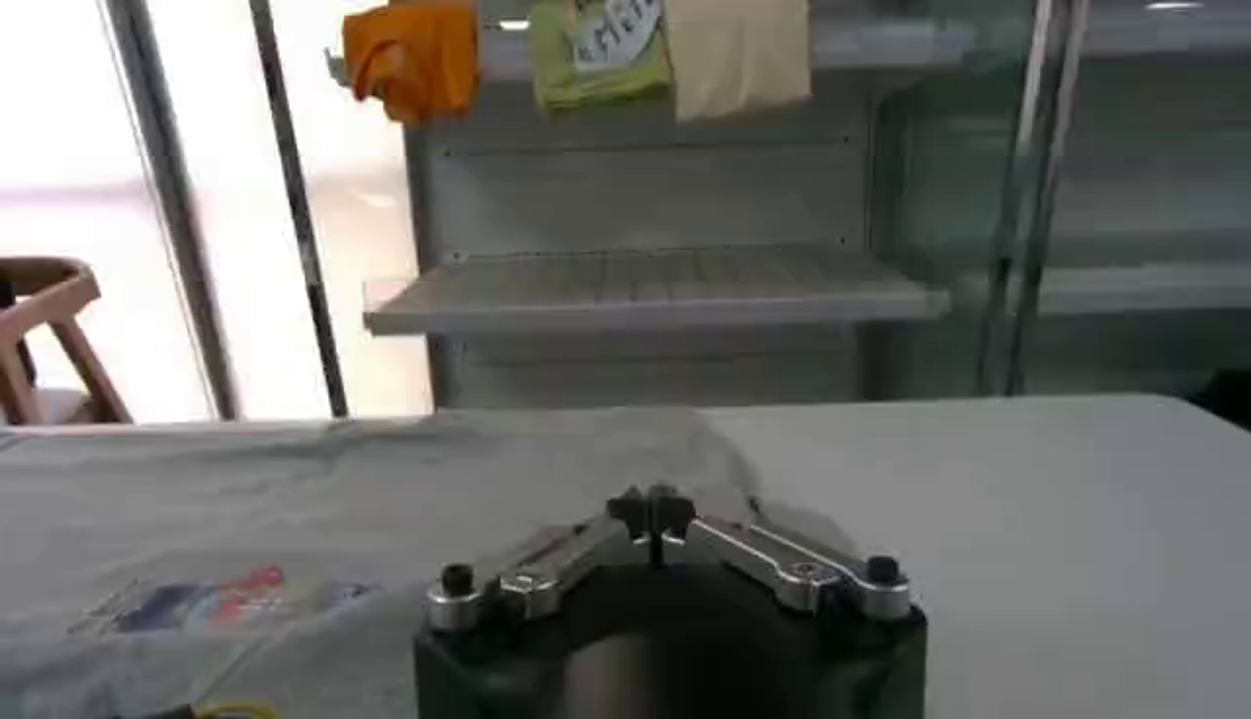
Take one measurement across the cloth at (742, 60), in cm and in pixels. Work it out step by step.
True size ≈ 18.9 cm
Edge pixels: (671, 60), (810, 60)
Size in the image = 810 - 671 = 139 px
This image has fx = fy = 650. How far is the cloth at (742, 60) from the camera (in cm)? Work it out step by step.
Distance from the camera = focal length · true size / size in the image = 650 · 18.9 / 139 = 88.4 cm
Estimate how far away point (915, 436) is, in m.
0.41
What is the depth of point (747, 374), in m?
1.39
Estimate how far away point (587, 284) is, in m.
1.11
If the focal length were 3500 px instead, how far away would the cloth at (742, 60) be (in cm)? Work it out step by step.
Distance from the camera = focal length · true size / size in the image = 3500 · 18.9 / 139 = 475.9 cm
